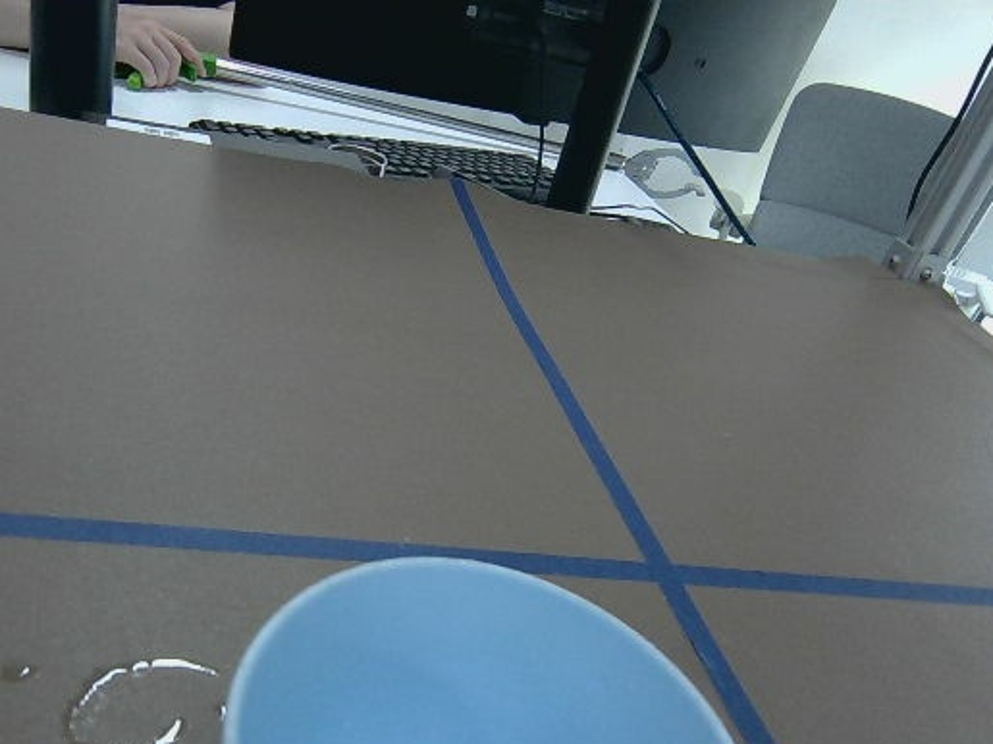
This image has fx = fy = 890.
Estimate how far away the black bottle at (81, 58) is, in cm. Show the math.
Actual size ≈ 6.9 cm
Opposite edges: (29, 57), (112, 60)
Apparent size = √((112 - 29)² + (60 - 57)²) = 83 px
Depth = focal length · actual size / apparent size = 890 · 6.9 / 83 = 74.0 cm
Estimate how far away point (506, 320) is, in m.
0.47
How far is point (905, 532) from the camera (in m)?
0.38
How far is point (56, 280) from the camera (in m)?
0.39
